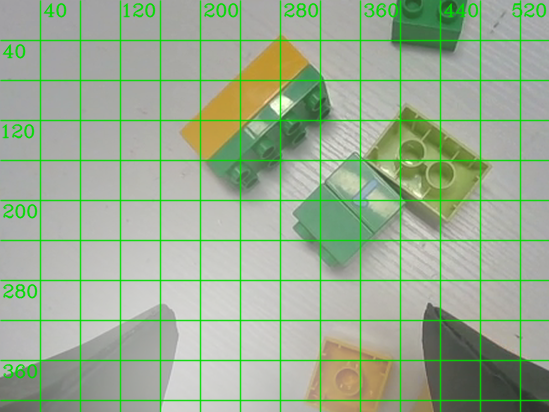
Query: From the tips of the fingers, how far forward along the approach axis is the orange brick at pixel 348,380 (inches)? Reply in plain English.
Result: That'd be 0.7 inches.
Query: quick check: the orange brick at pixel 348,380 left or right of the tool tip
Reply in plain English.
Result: Easy: right.
